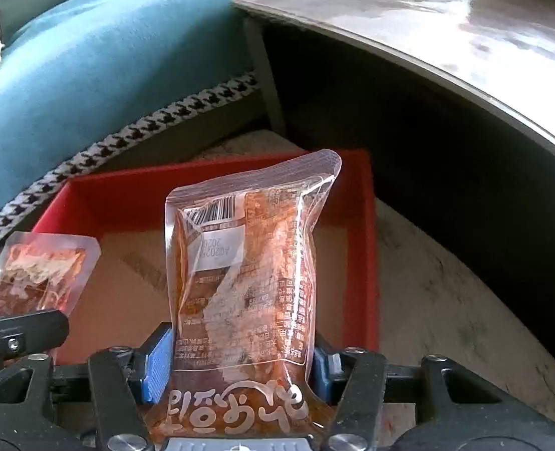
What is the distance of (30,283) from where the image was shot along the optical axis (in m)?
0.17

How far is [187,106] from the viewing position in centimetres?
35.2

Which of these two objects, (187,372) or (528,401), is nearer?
(187,372)

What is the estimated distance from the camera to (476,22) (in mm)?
208

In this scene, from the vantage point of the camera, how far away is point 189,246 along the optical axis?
0.14 m

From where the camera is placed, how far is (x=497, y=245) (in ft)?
0.68

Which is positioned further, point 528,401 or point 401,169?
point 401,169

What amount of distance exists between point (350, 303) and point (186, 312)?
14.6 centimetres

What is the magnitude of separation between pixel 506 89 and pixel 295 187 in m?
0.12

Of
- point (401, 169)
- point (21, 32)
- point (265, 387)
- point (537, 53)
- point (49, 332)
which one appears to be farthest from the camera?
point (21, 32)

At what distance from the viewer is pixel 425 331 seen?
22.9 cm

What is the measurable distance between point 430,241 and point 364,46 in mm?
153

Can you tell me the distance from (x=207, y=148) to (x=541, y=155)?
350 mm

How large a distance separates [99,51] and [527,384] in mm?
437

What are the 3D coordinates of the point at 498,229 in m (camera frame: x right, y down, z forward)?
(0.134, 0.001, 0.199)

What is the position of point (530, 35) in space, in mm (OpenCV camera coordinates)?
(180, -134, 192)

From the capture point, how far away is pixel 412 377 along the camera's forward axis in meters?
0.09

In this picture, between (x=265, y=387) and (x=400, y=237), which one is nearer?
(x=265, y=387)

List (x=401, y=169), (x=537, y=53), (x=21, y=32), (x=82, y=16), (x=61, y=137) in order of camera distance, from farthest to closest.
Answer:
1. (x=21, y=32)
2. (x=82, y=16)
3. (x=61, y=137)
4. (x=401, y=169)
5. (x=537, y=53)

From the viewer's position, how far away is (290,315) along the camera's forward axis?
11.1cm

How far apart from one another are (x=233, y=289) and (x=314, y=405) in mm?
48

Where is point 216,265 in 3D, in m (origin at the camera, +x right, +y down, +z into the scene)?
(-0.022, 0.014, 0.133)

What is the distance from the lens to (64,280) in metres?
0.16
